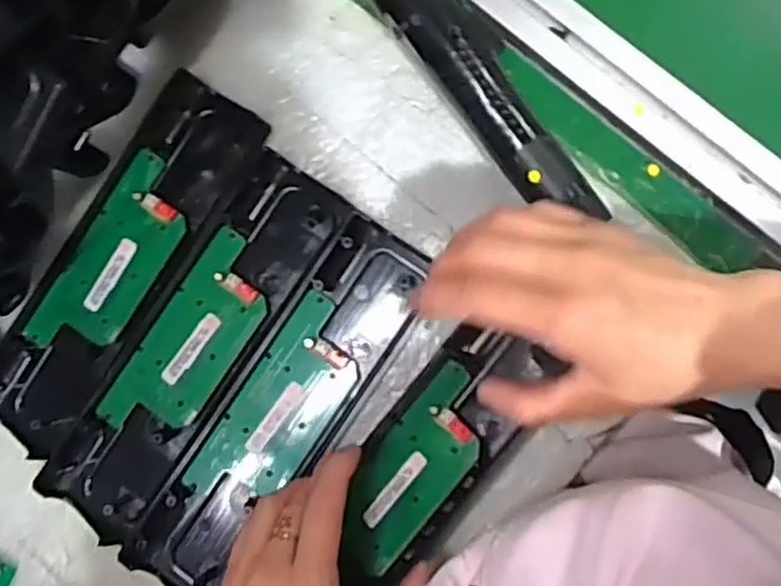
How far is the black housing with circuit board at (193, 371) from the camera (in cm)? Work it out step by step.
Endpoints: (327, 188), (90, 526)
Physical size ≈ 25.0 cm
Size in the image = sqrt((327 - 90)^2 + (526 - 188)^2) = 413 px
Focal length ≈ 720 px
Depth = focal length * physical size / size in the image = 720 * 25.0 / 413 = 43.6 cm
